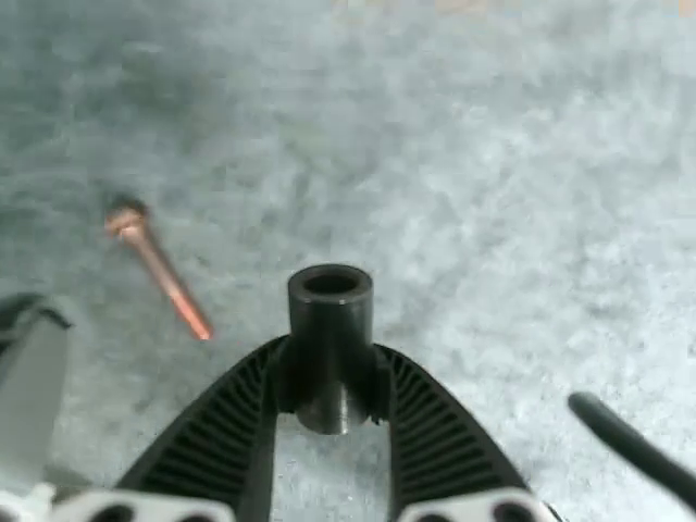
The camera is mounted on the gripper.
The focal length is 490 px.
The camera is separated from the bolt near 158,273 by twenty-three centimetres.
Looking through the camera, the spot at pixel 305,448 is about twenty-six centimetres away.
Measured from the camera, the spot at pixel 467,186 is twenty-two centimetres away.
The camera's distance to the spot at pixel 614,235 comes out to twenty-two centimetres.
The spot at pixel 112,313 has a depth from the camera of twenty-four centimetres.
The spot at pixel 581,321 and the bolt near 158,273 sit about twenty centimetres from each other.
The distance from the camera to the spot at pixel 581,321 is twenty-three centimetres.
